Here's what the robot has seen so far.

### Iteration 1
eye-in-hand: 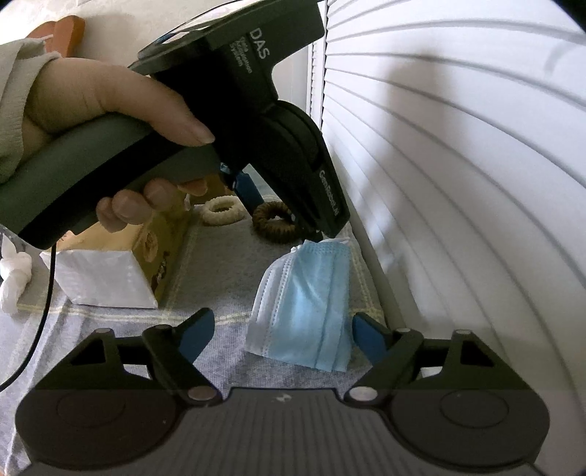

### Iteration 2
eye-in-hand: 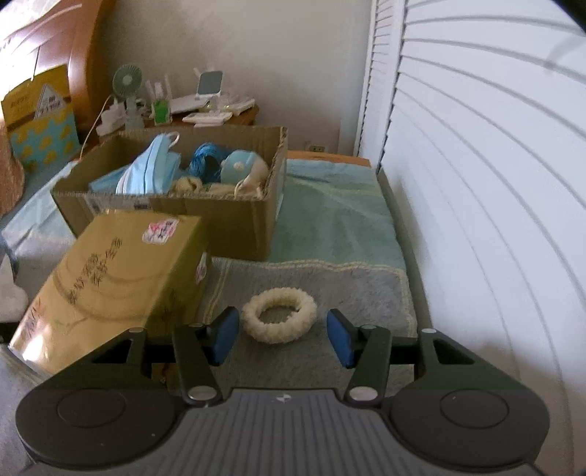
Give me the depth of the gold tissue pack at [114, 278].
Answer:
13.2cm
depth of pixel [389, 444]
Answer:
3.9cm
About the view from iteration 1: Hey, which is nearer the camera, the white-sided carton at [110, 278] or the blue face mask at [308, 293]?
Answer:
the blue face mask
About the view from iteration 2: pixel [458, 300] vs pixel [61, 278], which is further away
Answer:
pixel [458, 300]
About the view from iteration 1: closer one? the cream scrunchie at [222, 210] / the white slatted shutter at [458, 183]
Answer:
the white slatted shutter
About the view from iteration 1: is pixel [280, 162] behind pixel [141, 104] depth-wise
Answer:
yes
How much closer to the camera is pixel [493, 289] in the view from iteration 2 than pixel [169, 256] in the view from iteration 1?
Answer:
8.9cm
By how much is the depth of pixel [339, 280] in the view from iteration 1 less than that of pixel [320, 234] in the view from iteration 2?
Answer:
10.0cm
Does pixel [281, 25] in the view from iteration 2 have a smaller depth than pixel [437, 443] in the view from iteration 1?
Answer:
no
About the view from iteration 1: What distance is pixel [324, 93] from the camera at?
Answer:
43.6cm
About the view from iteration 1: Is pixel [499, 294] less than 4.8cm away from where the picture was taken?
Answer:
no
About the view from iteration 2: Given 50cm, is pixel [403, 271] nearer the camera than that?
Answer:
yes
